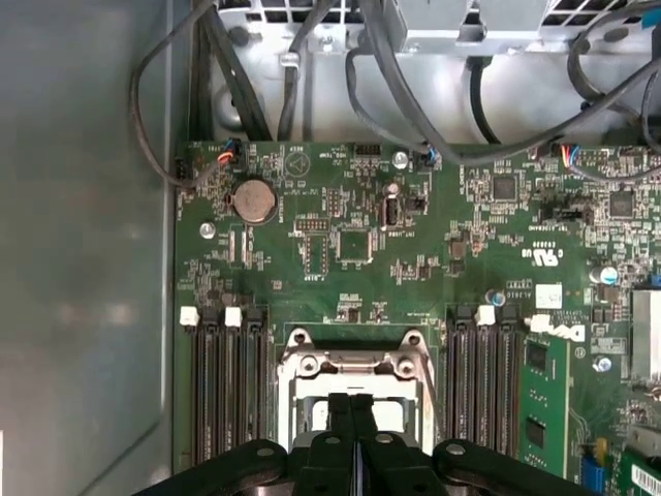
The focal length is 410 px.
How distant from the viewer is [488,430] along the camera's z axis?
198 millimetres

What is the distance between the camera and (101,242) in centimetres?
14.4

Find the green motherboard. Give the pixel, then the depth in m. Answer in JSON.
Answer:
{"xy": [342, 248], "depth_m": 0.202}

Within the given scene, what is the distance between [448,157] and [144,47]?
140mm

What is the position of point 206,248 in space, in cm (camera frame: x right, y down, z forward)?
(-6.0, -0.2, 20.2)

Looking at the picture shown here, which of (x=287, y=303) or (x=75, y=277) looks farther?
(x=287, y=303)

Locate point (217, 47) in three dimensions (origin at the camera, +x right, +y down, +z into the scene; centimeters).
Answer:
(-5.7, -10.6, 20.9)

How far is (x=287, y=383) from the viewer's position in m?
0.199

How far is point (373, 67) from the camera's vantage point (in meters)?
0.217

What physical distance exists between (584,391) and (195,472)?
0.621 feet

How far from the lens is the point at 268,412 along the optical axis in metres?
0.200

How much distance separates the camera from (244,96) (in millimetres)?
211

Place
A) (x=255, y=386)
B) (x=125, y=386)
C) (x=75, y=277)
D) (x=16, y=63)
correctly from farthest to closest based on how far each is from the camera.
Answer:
(x=255, y=386)
(x=125, y=386)
(x=75, y=277)
(x=16, y=63)

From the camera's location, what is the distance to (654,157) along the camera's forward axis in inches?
7.89

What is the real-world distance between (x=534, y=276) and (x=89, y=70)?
20.6 cm

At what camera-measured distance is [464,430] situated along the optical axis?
199mm

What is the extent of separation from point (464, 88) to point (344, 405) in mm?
171

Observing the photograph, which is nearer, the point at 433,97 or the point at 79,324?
the point at 79,324
